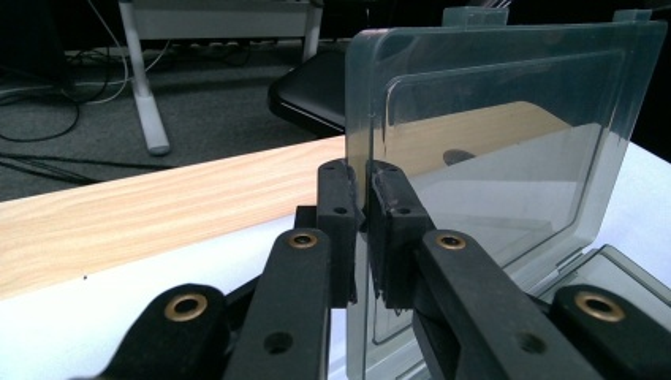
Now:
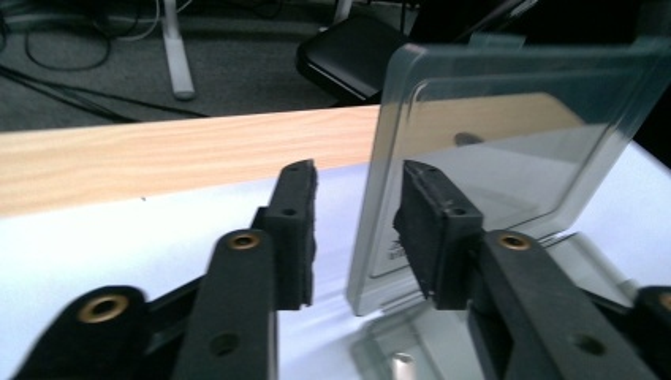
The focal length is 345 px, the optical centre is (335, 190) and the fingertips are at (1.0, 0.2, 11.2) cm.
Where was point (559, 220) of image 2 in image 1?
[580, 234]
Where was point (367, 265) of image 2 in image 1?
[368, 326]
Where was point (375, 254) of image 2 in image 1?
[375, 311]
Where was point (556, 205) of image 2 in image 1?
[572, 216]
